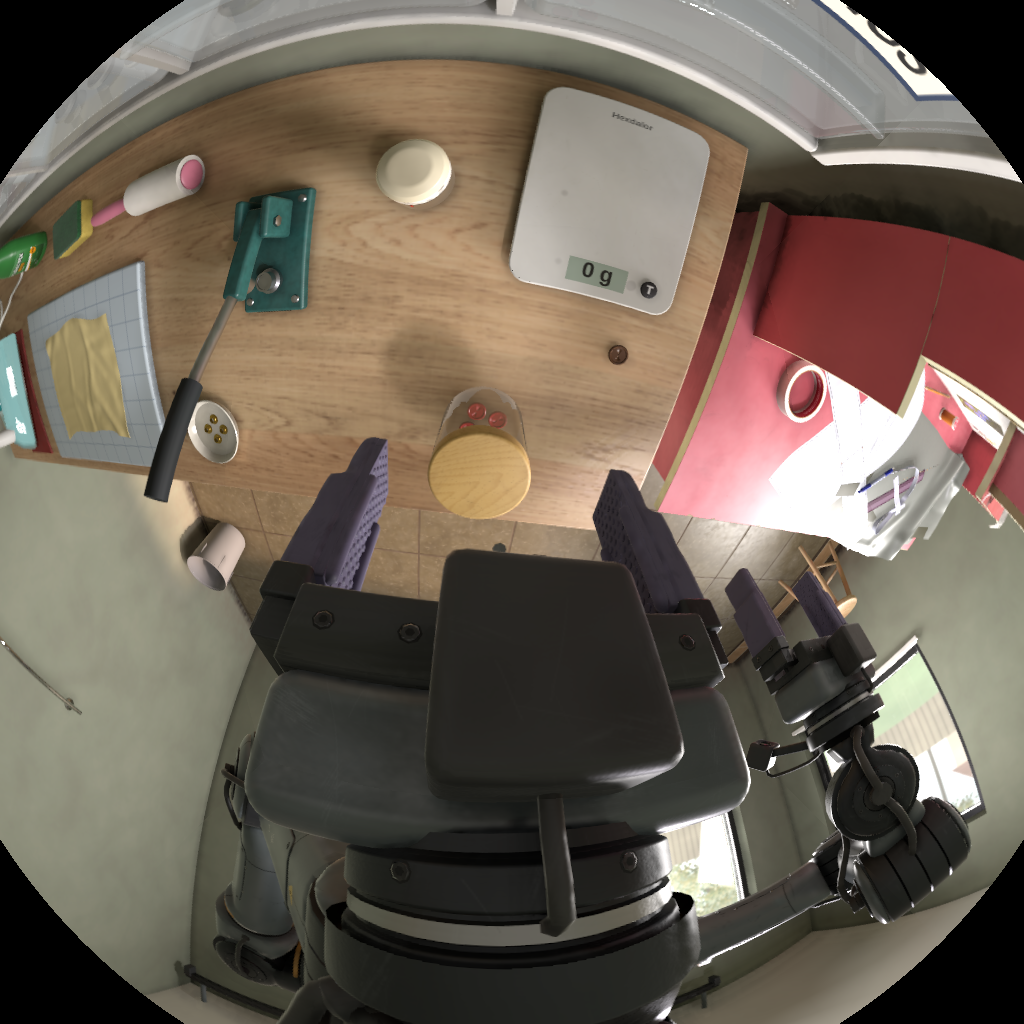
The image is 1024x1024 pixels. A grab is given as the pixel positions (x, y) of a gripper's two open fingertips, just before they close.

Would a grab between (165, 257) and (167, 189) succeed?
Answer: No

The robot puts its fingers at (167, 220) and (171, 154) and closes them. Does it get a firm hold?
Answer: Yes

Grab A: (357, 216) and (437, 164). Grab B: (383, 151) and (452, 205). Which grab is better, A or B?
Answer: B

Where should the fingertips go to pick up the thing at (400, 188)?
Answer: [[382, 205], [455, 150]]

